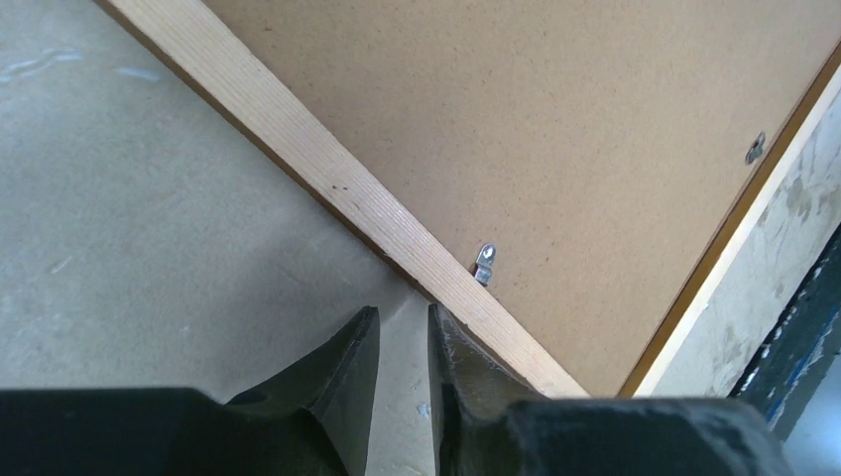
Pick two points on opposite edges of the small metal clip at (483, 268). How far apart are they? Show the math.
True size ≈ 1.7 cm
Opposite edges: (480, 283), (489, 243)
Size in the image = sqrt((489 - 480)^2 + (283 - 243)^2) = 41 px
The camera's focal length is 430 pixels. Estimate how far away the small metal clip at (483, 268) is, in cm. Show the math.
Distance = focal length * true size / size in the image = 430 * 1.7 / 41 = 17.8 cm
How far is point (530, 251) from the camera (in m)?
0.185
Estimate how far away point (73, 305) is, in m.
0.111
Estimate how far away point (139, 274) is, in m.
0.117
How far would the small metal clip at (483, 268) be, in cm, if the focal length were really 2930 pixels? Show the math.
Distance = focal length * true size / size in the image = 2930 * 1.7 / 41 = 121.5 cm
